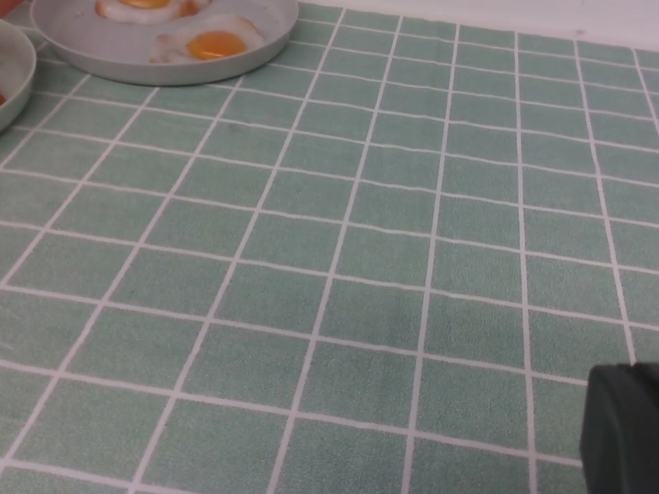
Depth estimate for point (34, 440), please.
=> About 248 millimeters.
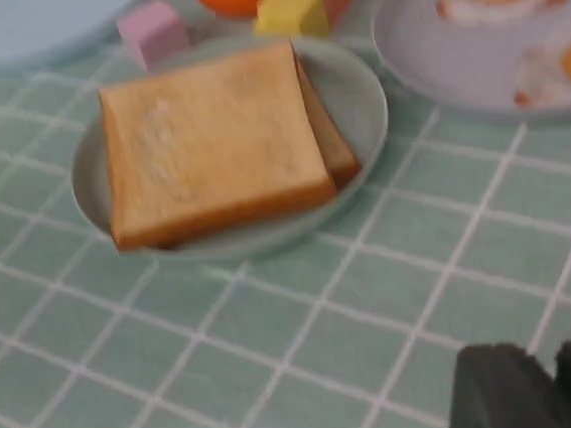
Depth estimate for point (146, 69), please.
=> About 606 millimeters.
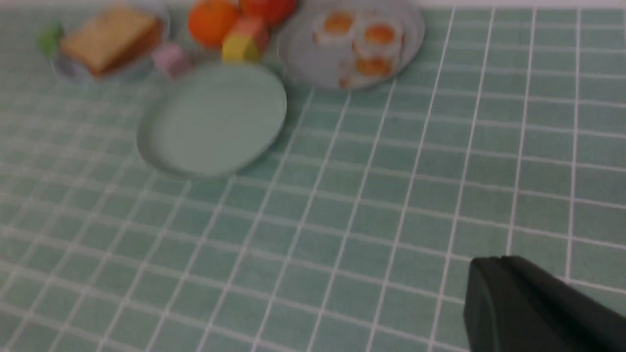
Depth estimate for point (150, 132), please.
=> About 565 millimeters.
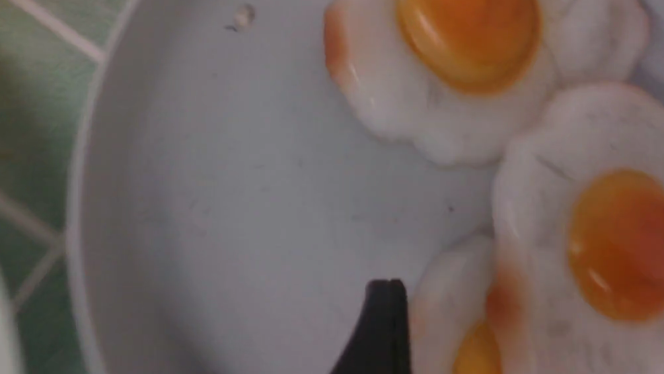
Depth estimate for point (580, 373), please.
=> About 151 millimeters.
